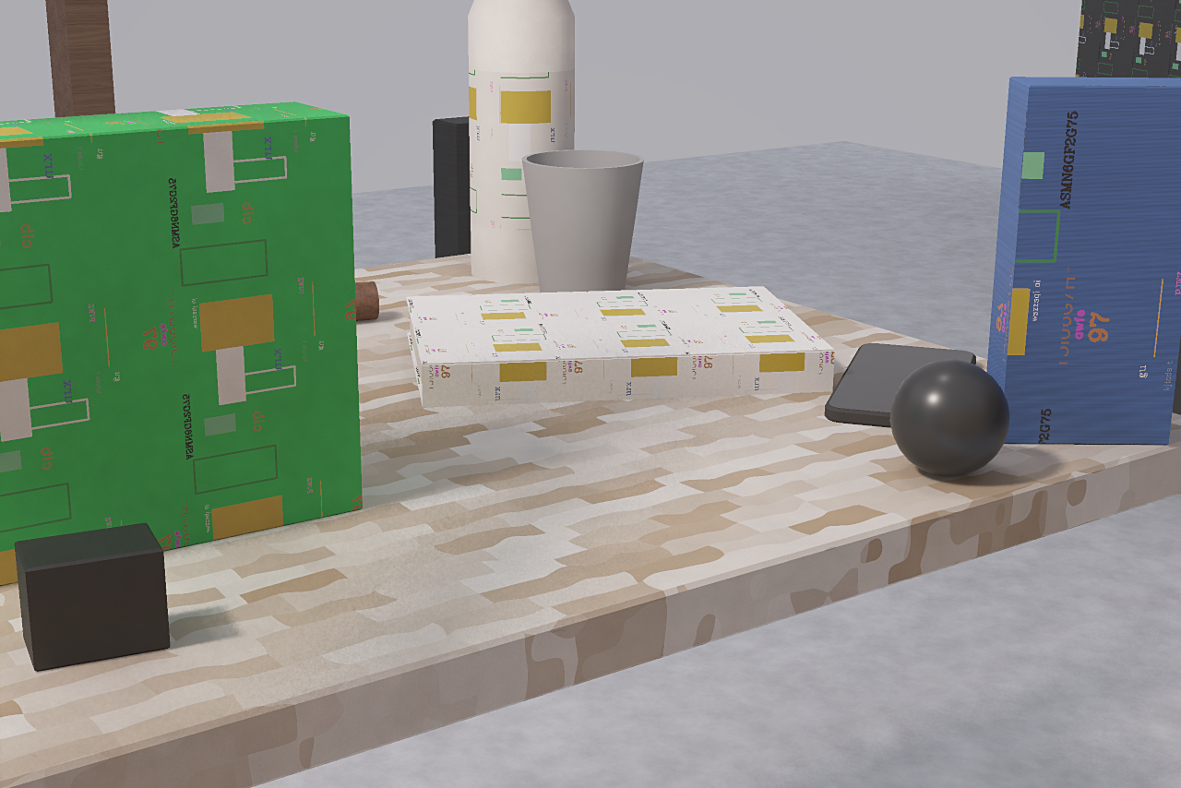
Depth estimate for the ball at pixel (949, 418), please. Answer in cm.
around 79.0 cm
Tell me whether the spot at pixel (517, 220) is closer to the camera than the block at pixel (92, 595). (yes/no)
no
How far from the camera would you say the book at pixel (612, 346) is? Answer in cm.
around 95.5 cm
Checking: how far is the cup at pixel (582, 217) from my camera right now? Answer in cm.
around 112.7 cm
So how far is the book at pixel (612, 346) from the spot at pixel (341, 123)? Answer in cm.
around 27.9 cm
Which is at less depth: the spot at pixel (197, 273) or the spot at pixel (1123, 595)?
the spot at pixel (197, 273)
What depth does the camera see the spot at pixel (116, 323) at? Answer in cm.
around 68.5 cm
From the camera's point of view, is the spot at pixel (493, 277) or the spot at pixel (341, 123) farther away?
the spot at pixel (493, 277)
